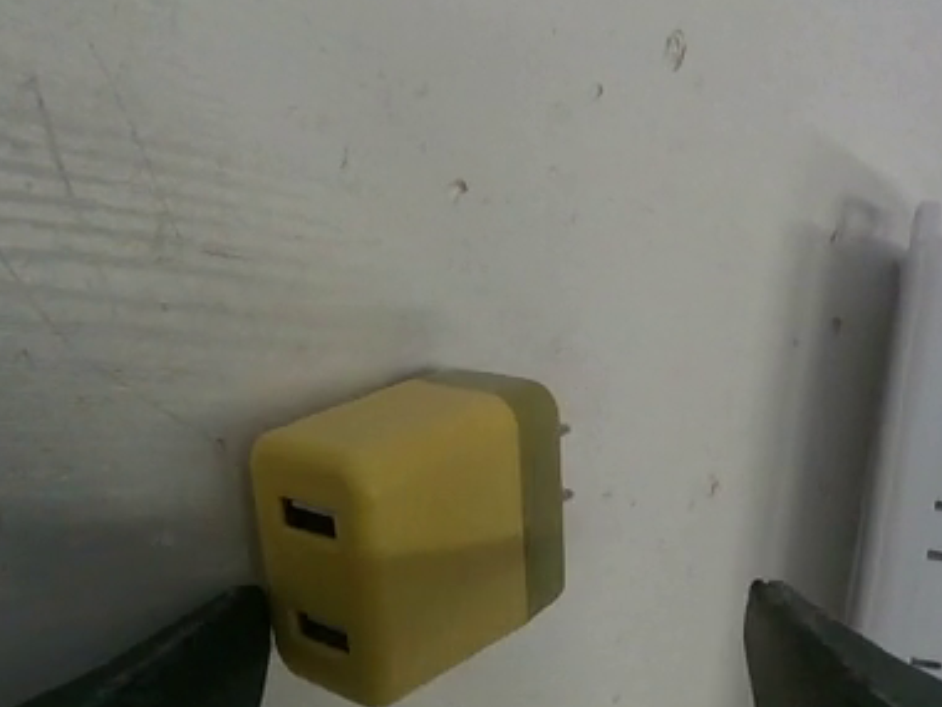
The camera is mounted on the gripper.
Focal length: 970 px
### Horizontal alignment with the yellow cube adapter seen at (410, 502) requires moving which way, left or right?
I'd say left.

